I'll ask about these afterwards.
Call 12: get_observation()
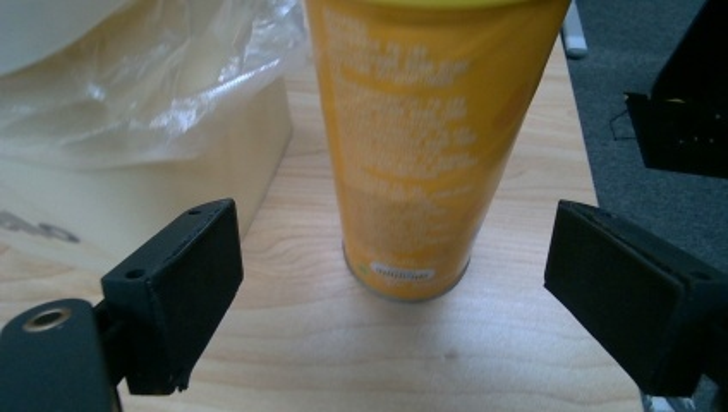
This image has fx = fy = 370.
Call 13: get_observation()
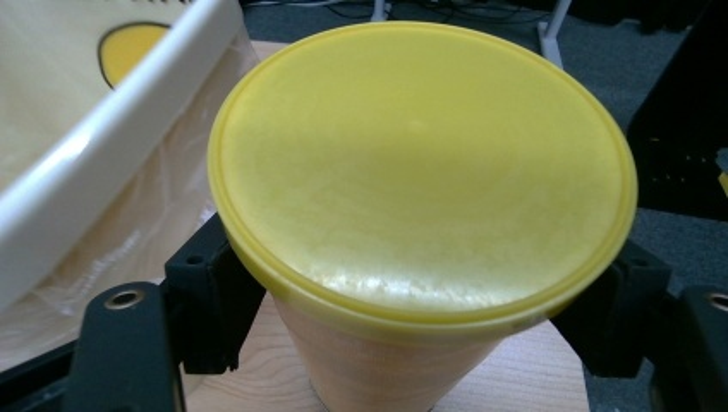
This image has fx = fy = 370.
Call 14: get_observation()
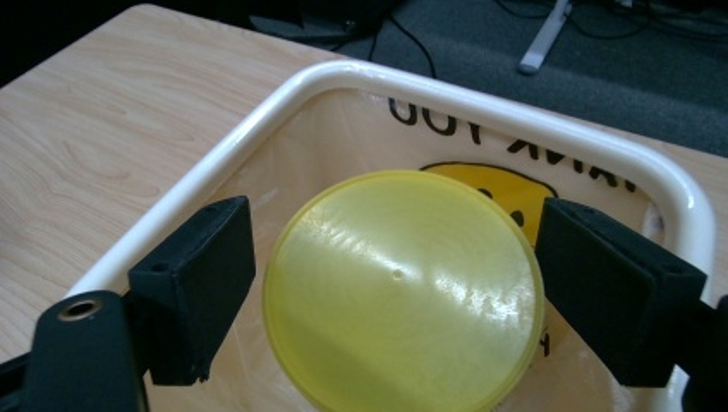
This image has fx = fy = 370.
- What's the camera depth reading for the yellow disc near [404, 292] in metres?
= 0.094
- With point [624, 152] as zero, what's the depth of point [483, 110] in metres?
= 0.021
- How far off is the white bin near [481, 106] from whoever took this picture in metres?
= 0.145
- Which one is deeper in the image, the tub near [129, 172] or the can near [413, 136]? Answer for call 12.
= tub
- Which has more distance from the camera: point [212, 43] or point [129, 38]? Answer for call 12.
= point [212, 43]
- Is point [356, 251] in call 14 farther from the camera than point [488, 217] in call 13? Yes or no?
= yes
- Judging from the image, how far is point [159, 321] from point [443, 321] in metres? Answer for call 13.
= 0.046
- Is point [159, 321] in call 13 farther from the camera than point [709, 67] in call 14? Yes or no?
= no
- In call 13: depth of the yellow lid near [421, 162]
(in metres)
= 0.071
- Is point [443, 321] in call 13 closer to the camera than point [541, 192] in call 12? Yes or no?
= yes
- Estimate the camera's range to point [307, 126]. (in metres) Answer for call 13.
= 0.076
